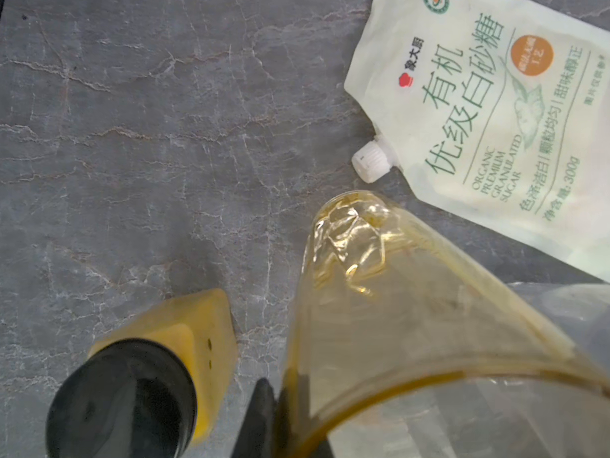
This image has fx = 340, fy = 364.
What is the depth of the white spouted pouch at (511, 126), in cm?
20.5
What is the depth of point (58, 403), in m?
0.102
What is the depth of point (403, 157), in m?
0.203
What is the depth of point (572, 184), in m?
0.201
